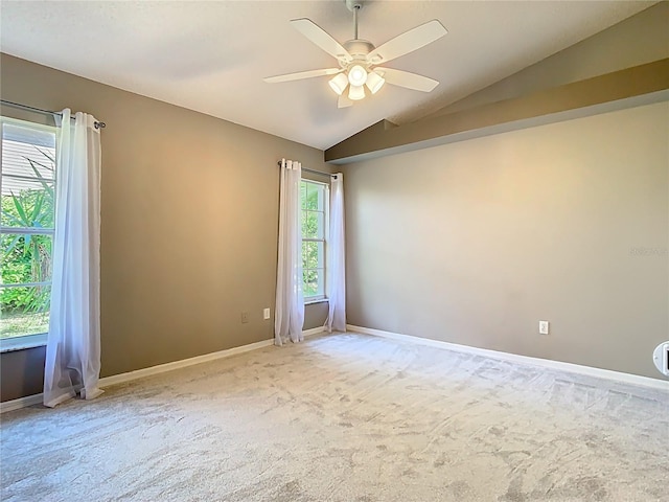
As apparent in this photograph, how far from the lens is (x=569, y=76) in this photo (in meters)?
3.44

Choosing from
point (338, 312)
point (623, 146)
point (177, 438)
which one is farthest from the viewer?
point (338, 312)

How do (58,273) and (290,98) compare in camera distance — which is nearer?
(58,273)

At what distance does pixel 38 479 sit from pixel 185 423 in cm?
77

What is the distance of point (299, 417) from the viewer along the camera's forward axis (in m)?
2.54

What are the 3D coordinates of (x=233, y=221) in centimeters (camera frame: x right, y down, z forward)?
(-111, -33, 411)

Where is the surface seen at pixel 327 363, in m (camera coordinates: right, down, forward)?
(-0.07, 1.13, 3.76)

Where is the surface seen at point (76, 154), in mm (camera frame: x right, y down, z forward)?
(-1951, -732, 2840)

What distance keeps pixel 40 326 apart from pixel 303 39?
3.01 meters

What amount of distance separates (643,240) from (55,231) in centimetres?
475

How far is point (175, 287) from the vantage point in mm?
3600

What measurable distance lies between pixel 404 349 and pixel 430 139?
240cm

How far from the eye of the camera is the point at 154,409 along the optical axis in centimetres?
265

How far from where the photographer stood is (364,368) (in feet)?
11.8

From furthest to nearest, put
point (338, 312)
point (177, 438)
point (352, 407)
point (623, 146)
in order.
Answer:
point (338, 312) → point (623, 146) → point (352, 407) → point (177, 438)

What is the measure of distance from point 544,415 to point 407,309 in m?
2.23

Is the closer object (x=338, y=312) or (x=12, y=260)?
(x=12, y=260)

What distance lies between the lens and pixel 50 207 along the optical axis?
293cm

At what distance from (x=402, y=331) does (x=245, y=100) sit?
3236 mm

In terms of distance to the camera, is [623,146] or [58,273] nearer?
[58,273]

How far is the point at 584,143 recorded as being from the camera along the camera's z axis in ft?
11.4

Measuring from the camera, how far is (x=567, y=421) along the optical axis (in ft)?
8.21

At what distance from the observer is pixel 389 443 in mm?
2199
